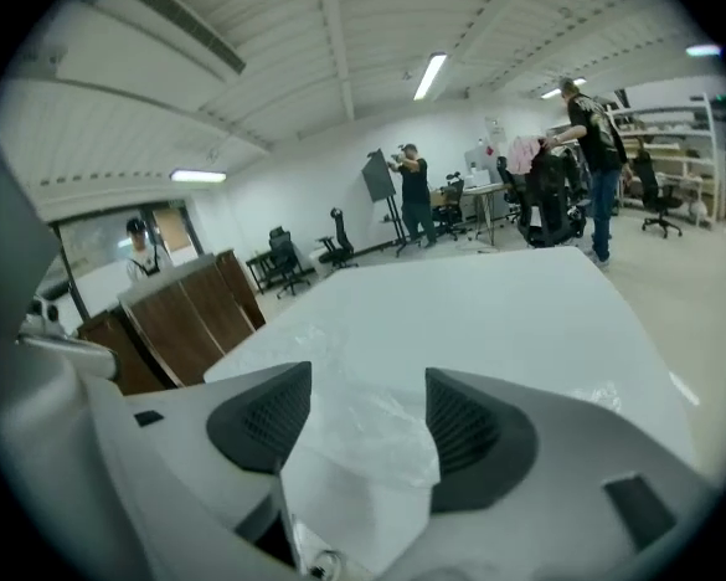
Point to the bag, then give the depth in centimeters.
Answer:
[364,441], 18.0 centimeters

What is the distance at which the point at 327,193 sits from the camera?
3416 mm

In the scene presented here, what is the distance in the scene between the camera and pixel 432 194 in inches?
103.87

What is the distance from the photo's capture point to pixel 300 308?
565 millimetres

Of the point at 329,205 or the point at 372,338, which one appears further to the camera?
the point at 329,205

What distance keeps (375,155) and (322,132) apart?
149.2cm

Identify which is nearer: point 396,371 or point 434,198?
point 396,371

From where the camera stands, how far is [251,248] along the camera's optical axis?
12.771 ft

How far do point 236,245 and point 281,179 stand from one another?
1.832 meters

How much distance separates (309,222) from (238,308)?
9.338 ft

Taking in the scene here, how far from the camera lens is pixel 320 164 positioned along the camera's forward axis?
318.2 cm

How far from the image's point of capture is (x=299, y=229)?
12.188 ft

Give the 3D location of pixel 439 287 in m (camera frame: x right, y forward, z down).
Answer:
(0.173, 0.401, -0.006)

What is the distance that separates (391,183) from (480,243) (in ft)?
5.103

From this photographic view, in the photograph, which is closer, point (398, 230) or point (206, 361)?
point (206, 361)

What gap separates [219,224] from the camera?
3597 mm

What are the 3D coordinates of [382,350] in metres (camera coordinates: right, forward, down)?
(0.032, 0.300, 0.099)

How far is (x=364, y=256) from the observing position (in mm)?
3784
